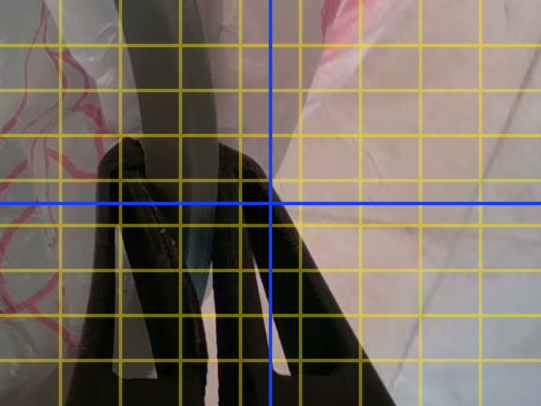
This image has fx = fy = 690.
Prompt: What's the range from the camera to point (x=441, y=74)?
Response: 42.1 cm

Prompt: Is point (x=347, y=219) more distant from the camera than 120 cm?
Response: nope

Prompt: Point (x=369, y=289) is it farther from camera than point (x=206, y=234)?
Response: yep

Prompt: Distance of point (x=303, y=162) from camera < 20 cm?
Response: nope

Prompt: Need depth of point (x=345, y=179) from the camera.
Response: 45.8 cm

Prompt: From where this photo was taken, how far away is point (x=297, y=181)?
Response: 45.6 cm

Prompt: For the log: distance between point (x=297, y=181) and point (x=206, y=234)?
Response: 34.3 cm

